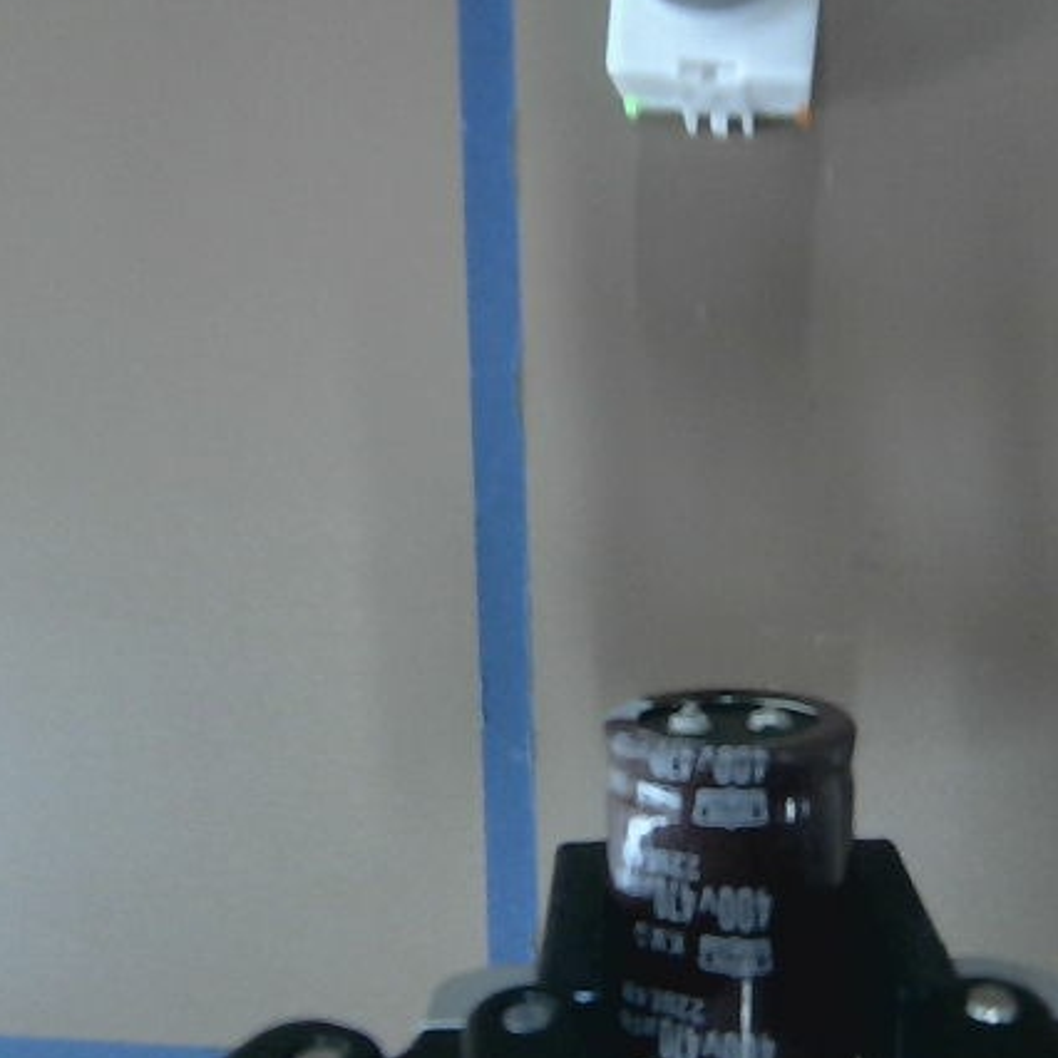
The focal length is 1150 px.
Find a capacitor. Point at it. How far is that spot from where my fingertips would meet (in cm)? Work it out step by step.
Where the fingertips would meet: pixel (721, 913), depth ≈ 16.0 cm
Capacitor: pixel (728, 781), depth ≈ 12.5 cm
Ahead = object depth - fingertip depth = 12.5 - 16.0 = -3.5 cm
Right of the fingertips ≈ -0.2 cm
Down from the fingertips ≈ -2.7 cm
Total distance = sqrt(ahead^2 + right^2 + down^2) = sqrt((-3.5)^2 + (-0.2)^2 + (-2.7)^2) = 4.4 cm
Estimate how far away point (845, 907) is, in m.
0.135
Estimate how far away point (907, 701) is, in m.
0.194
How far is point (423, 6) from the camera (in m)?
0.197
